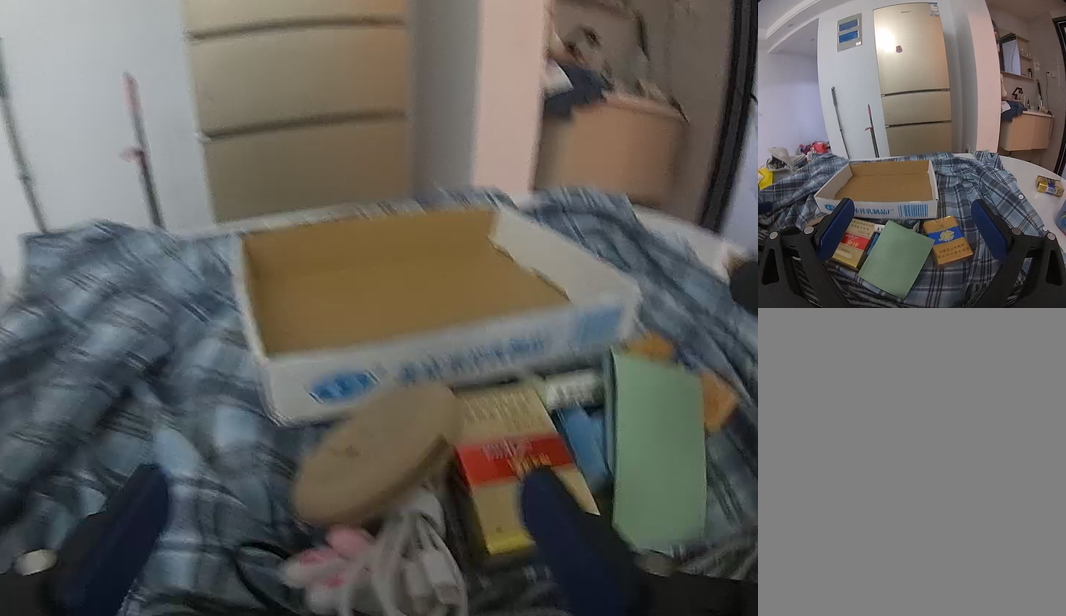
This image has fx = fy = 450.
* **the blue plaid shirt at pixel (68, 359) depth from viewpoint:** 24cm.
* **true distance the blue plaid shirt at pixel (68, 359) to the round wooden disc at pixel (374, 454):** 21cm.
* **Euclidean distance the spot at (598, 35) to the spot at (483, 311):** 201cm.
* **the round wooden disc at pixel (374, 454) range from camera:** 19cm.
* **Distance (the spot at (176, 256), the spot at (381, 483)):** 31cm.
